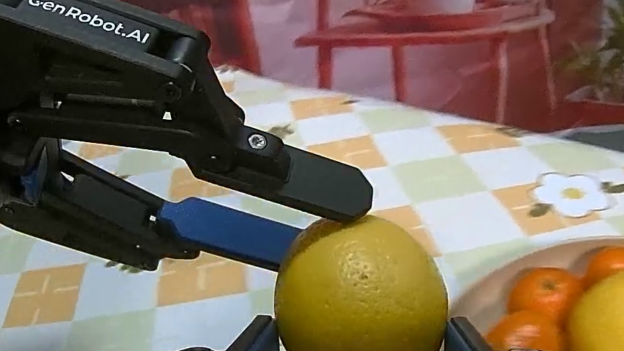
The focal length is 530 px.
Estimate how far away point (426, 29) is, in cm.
84.3
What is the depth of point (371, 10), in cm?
81.4
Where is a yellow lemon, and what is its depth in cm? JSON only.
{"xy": [360, 302], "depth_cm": 12.5}
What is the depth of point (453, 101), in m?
0.923
